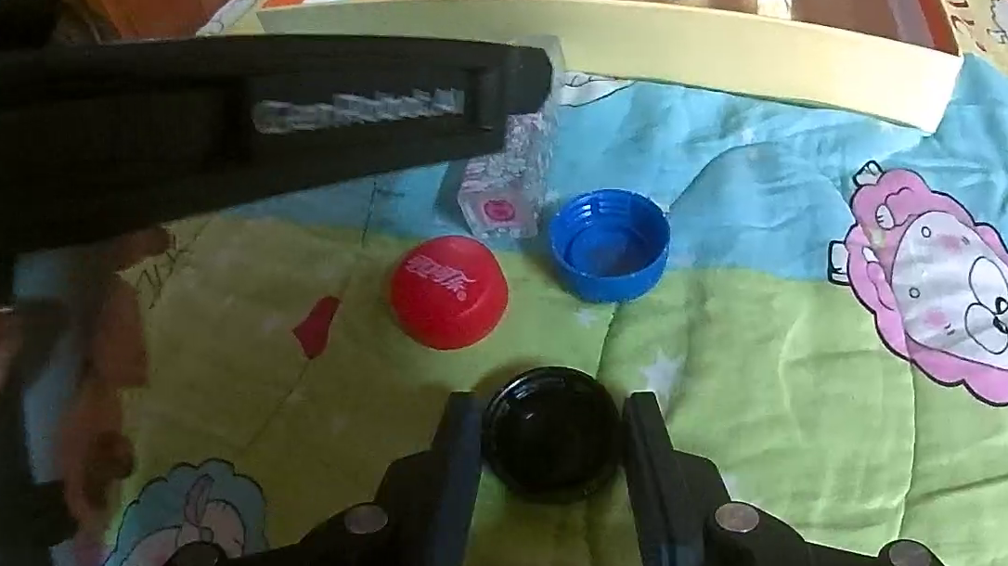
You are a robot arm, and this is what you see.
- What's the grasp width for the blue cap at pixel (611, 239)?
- 30 millimeters wide.
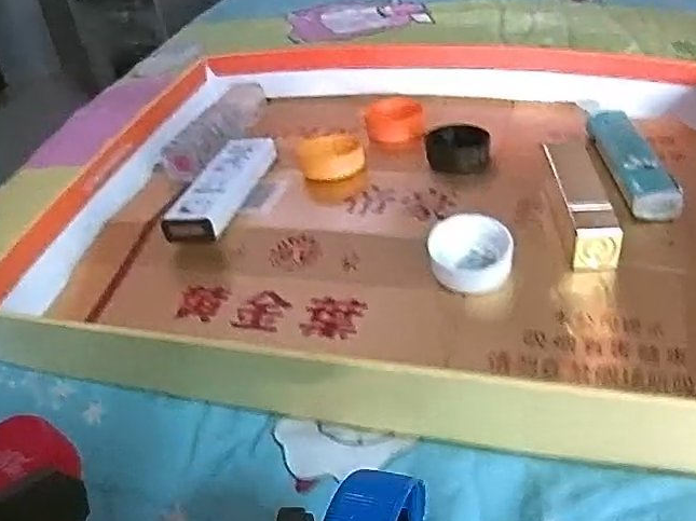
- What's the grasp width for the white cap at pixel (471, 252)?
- 31 millimeters wide.
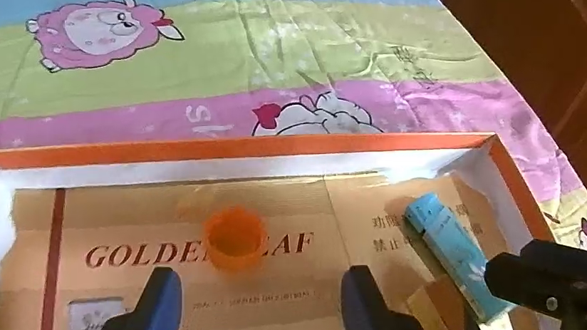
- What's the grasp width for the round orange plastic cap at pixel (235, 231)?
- 28 millimeters wide.
